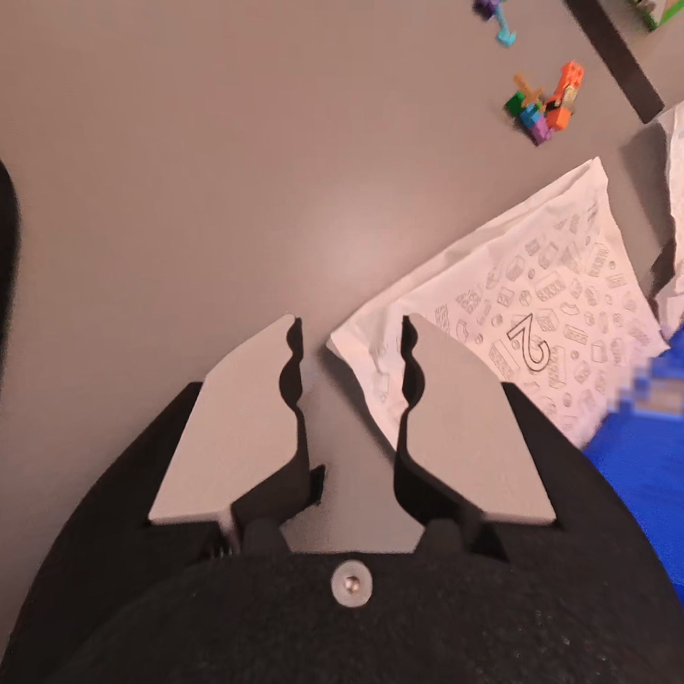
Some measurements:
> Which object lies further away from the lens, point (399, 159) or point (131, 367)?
Point (399, 159)
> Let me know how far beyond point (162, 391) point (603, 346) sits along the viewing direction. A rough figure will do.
9 cm
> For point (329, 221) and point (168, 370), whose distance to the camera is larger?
Point (329, 221)
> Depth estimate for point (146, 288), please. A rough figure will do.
18 cm
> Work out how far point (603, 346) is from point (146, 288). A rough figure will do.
32 cm
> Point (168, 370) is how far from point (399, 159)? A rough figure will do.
20 cm
